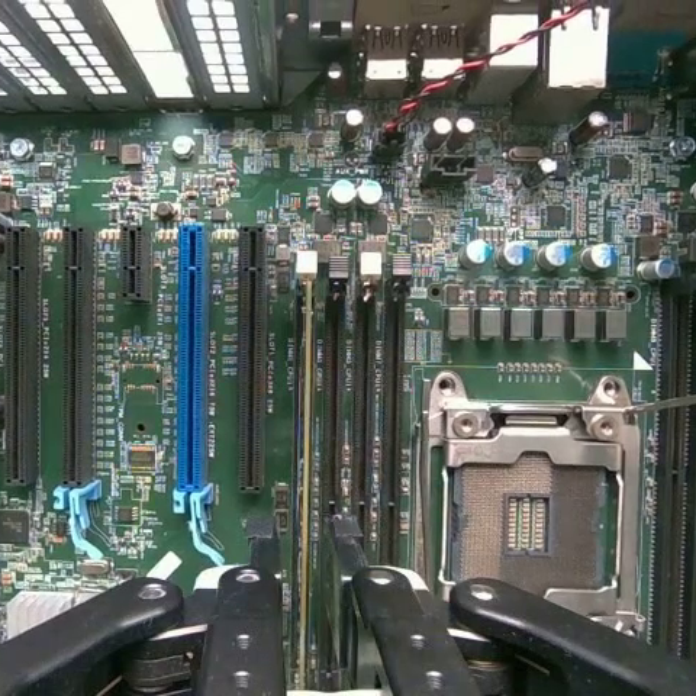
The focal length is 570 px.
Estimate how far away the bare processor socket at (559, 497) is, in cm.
19.6
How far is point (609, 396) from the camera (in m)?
0.20
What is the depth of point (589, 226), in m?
0.20
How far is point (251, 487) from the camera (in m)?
0.20
